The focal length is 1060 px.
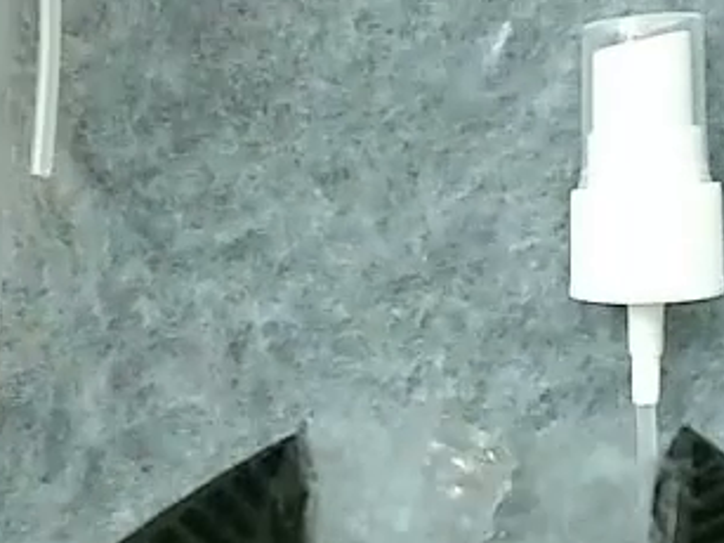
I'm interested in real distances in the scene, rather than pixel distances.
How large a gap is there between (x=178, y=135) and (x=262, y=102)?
0.015m

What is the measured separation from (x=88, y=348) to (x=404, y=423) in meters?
0.055

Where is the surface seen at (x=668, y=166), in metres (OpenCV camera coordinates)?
(0.045, -0.015, 0.157)

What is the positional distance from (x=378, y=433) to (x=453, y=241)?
35mm

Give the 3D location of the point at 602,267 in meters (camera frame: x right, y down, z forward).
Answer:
(0.036, 0.000, 0.158)

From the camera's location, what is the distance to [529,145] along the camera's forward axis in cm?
17.4

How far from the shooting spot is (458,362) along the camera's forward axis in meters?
0.179

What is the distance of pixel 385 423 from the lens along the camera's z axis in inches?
7.08

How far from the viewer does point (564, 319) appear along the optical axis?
0.178 metres

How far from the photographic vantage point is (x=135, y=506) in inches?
7.15

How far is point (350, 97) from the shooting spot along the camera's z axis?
173mm

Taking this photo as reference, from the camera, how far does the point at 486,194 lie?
0.175 meters

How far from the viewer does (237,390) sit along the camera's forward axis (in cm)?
17.9

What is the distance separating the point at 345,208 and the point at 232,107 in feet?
0.081

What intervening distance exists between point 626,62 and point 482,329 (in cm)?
4.8

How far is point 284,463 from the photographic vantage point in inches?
5.01

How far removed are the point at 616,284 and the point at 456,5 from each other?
0.051 meters

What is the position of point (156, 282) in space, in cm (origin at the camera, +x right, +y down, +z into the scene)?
(-3.4, 0.2, 17.6)
